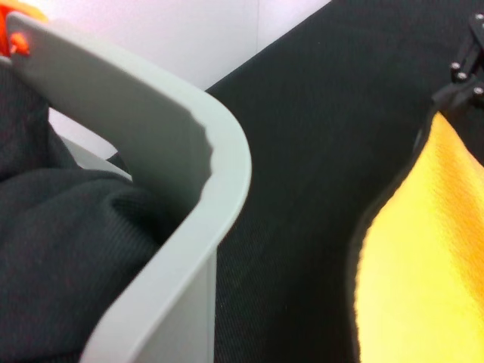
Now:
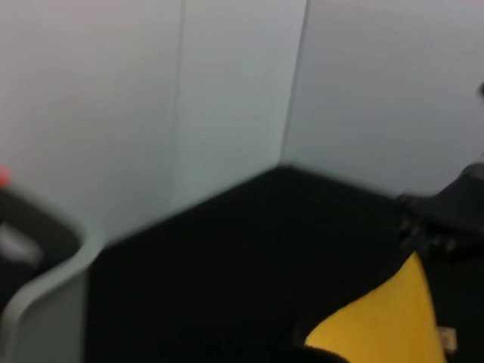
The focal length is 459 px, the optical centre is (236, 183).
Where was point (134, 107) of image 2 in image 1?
out of view
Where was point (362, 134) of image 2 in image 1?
out of view
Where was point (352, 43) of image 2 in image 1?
out of view
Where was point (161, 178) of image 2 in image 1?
[238, 16]
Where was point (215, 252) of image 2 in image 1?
[320, 111]
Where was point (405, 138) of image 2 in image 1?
out of view
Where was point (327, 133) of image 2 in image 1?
out of view
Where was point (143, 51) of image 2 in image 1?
out of view
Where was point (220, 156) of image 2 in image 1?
out of view
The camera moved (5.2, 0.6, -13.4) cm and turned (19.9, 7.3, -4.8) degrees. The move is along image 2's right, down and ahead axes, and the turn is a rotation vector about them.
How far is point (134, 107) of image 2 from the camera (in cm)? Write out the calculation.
Match in image 1: out of view, so can't triangulate
Depth by eye ≈ 58.0 cm
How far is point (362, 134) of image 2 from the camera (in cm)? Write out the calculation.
Match in image 1: out of view, so can't triangulate
Depth by eye ≈ 96.5 cm
